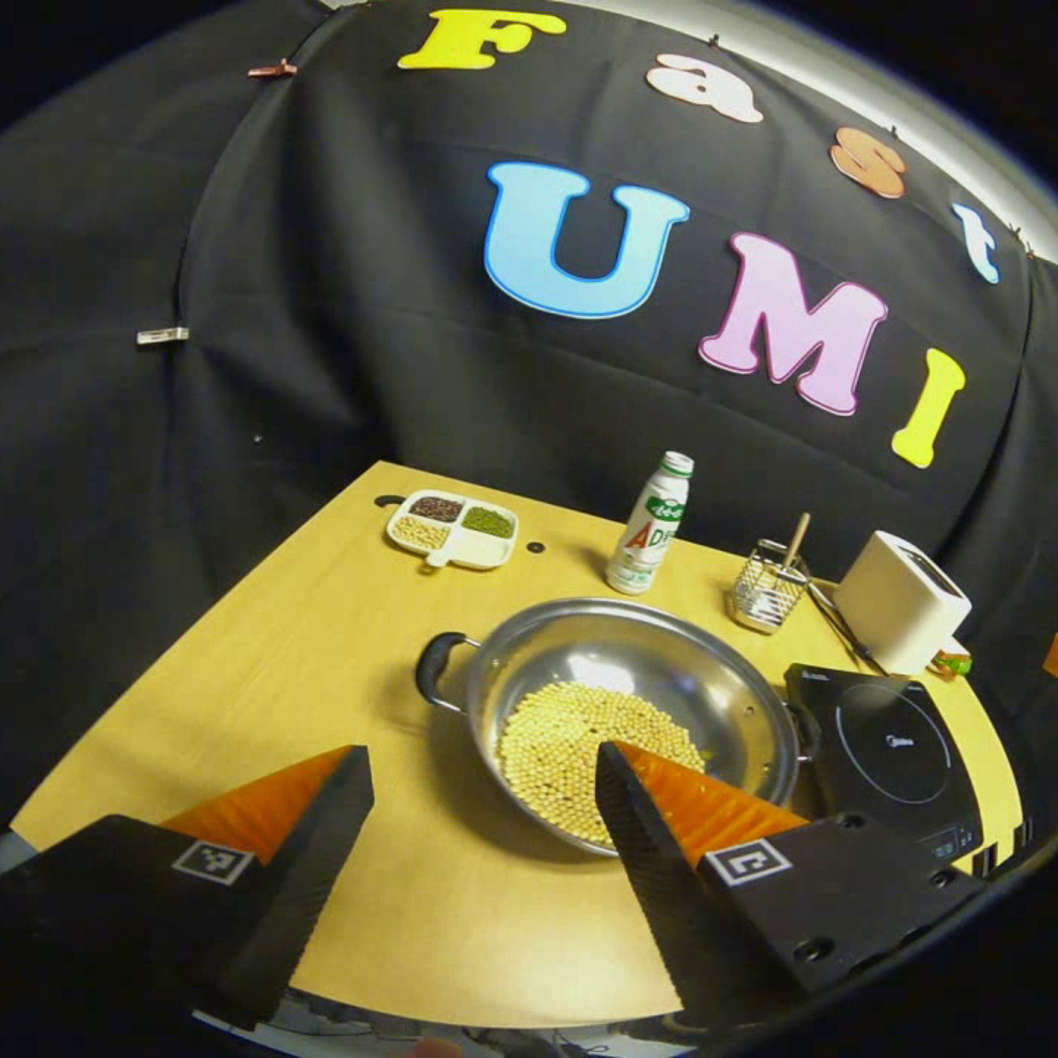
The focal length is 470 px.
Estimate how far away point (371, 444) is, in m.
0.797
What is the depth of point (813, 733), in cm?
32.4
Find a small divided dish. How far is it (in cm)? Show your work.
Location: (448, 526)
Edges: (392, 515), (512, 549)
Size in the image = √((512 - 392)² + (549 - 515)²) = 125 px
Physical size ≈ 16.6 cm
Distance from the camera = focal length × physical size / size in the image = 470 × 16.6 / 125 = 62.4 cm
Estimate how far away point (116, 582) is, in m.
0.610
